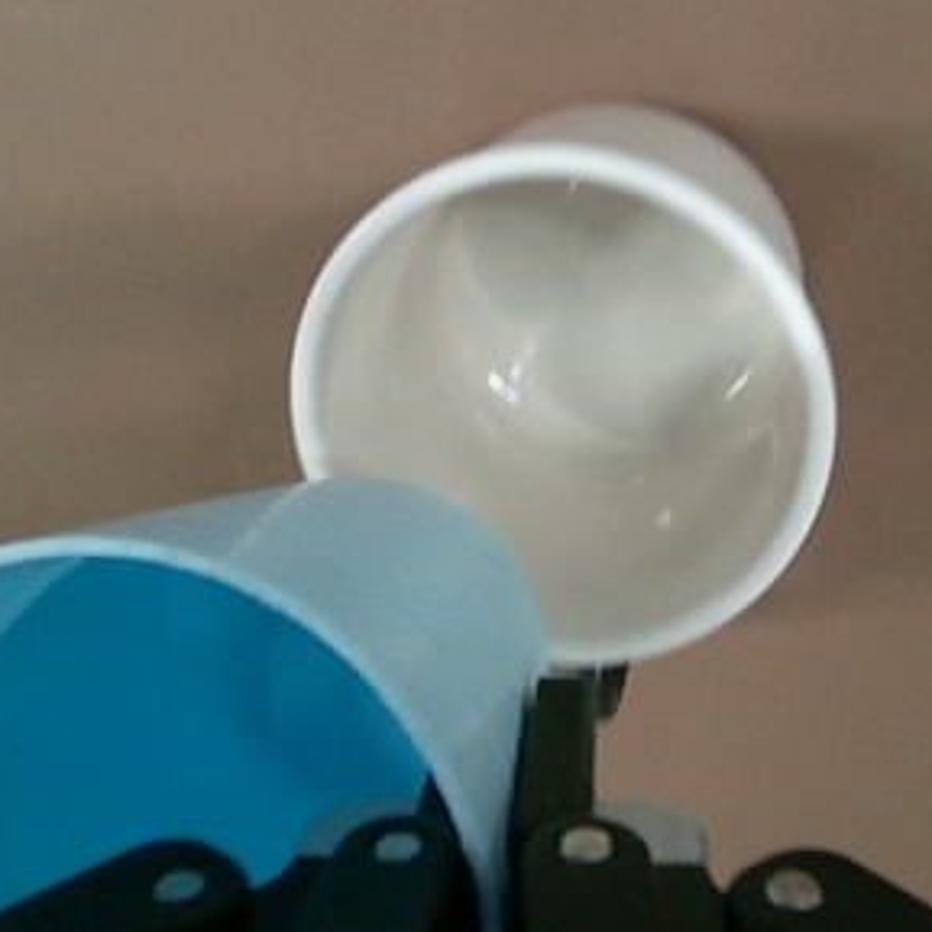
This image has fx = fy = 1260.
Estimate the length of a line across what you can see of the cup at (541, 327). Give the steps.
Real span: about 8.6 cm
Edges: (381, 205), (806, 528)
Span in pixels = sqrt((806 - 381)^2 + (528 - 205)^2) = 534 px
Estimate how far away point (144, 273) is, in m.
0.311
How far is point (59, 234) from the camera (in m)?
0.311
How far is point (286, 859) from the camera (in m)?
0.184
